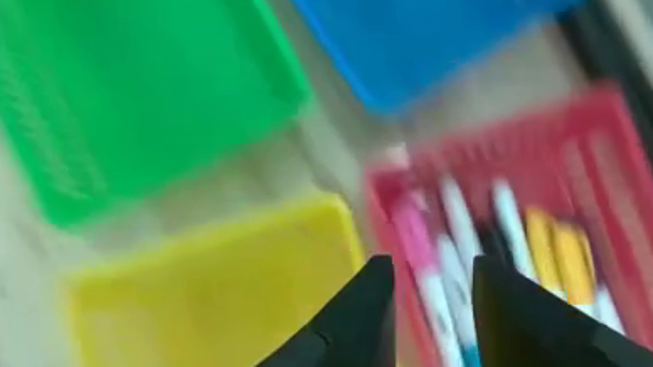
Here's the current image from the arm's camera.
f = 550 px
<question>What is the Euclidean distance between the point at (x=249, y=180) and the red bin at (x=631, y=211)? Use millimetres.</question>
<answer>184</answer>
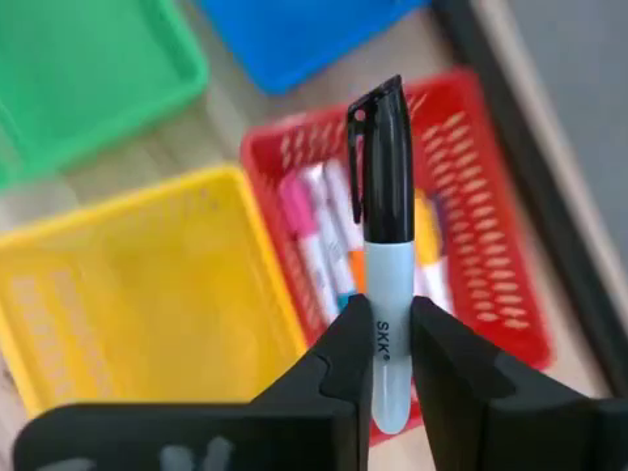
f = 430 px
<question>What is the Euclidean distance between the black-capped marker at (x=378, y=144) and the red bin at (x=479, y=224)? Use millimetres.</question>
<answer>151</answer>
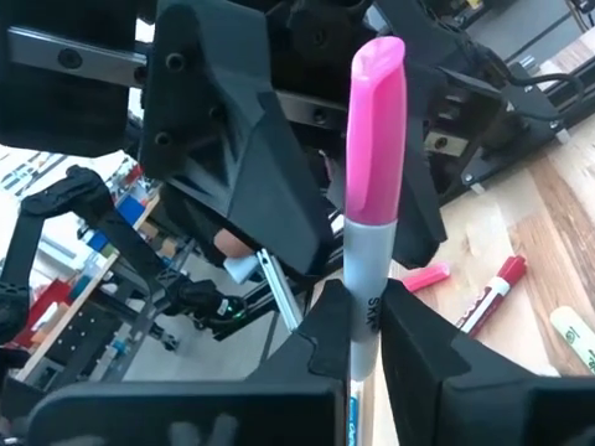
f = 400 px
<question>What is the Euclidean distance between the point at (x=394, y=107) and the point at (x=98, y=331)? Use millimetres.</question>
<answer>3803</answer>
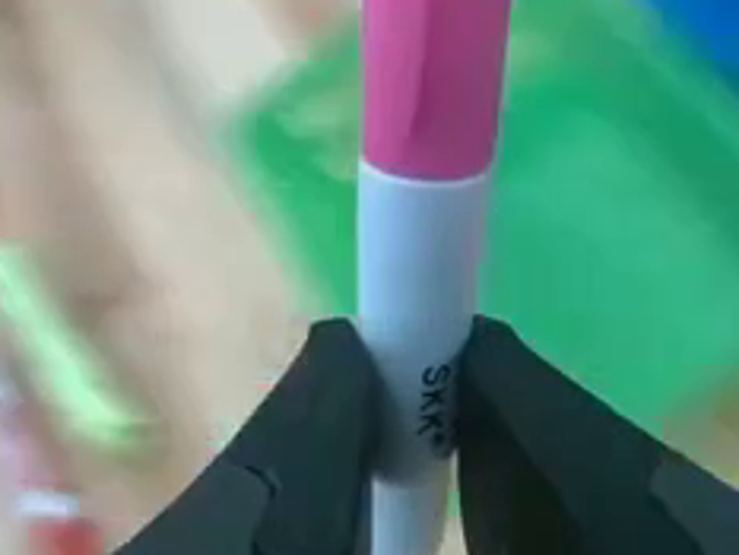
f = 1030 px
<question>What is the Euclidean distance between the pink-capped marker at (x=432, y=80) and the point at (x=347, y=432)? Use millimetres.</question>
<answer>29</answer>
